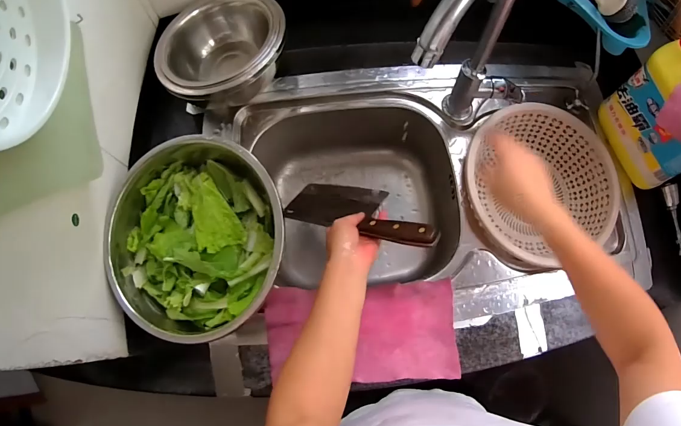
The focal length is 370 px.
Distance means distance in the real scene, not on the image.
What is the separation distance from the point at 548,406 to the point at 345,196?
3.299 ft

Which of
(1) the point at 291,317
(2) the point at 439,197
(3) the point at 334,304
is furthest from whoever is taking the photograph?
(2) the point at 439,197

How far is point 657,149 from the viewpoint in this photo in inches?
17.89

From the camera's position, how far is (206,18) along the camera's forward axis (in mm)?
544

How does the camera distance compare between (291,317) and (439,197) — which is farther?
(439,197)

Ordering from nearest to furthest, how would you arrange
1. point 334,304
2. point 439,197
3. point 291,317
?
point 334,304
point 291,317
point 439,197

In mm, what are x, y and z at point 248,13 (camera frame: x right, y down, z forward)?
(-159, -319, 533)

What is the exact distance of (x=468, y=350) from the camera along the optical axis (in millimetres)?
514

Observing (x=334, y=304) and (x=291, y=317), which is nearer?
(x=334, y=304)

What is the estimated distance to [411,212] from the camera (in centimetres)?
76.5

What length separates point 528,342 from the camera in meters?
0.510

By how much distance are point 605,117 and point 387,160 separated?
0.452 meters

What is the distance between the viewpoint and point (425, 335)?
1.693 feet

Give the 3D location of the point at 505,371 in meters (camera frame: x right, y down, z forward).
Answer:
(0.481, 0.487, 0.966)

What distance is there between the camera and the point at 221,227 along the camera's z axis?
1.642ft

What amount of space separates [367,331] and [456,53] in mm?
524

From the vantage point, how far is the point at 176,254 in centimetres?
47.1

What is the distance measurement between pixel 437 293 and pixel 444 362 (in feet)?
0.346

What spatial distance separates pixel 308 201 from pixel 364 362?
0.285 m

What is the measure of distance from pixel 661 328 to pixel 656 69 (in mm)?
427

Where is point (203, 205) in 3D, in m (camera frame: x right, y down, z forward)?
(-0.198, -0.009, 0.508)

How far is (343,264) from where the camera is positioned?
45.3 cm
